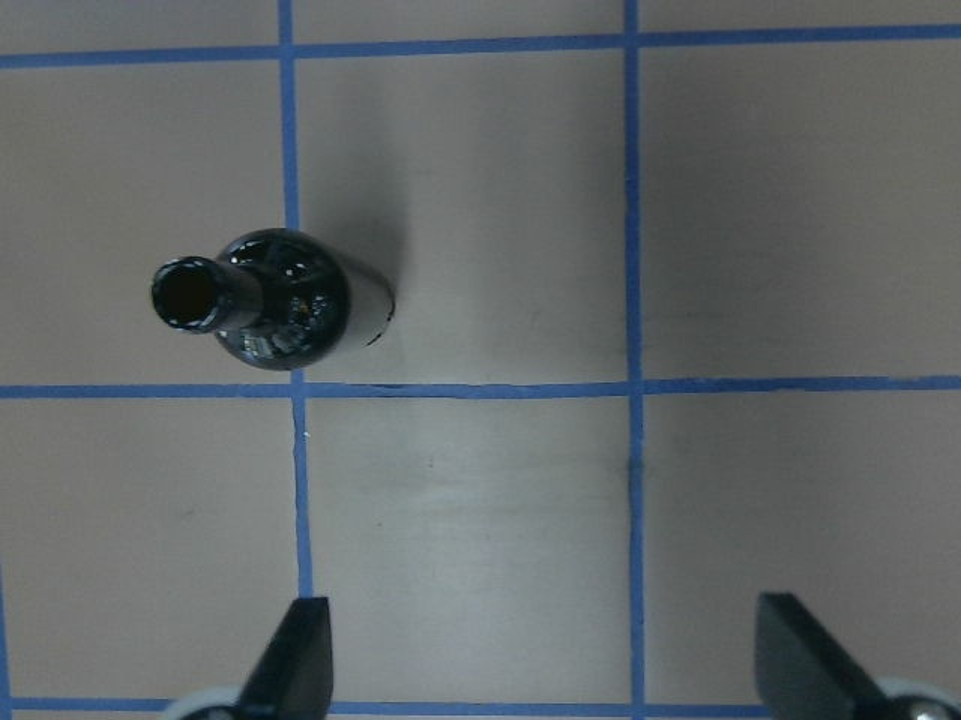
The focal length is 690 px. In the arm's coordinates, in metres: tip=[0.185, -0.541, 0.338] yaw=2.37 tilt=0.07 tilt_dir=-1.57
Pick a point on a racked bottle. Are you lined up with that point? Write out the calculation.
Racked bottle: pixel (281, 299)
Where the gripper would land: (526, 416)
Error right in the picture ≈ -0.109 m
Error up in the picture ≈ 0.079 m
Picture right, in the arm's axes = (cos(yaw), sin(yaw)) = (cos(2.37), sin(2.37)) = (-0.717, 0.697)
Picture up, in the arm's axes = (-sin(yaw), cos(yaw)) = (-0.697, -0.717)
Move = error right * picture right + error up * picture up = -0.109 * (-0.717, 0.697) + 0.079 * (-0.697, -0.717) = (0.023, -0.133) m
Goal = tip + move = (0.185, -0.541) + (0.023, -0.133) = (0.208, -0.674) m
Distance to move = sqrt(0.023^2 + (-0.133)^2) = 0.135 m
Lined up (within 0.02 m)? 0.135 >= 0.02, so no
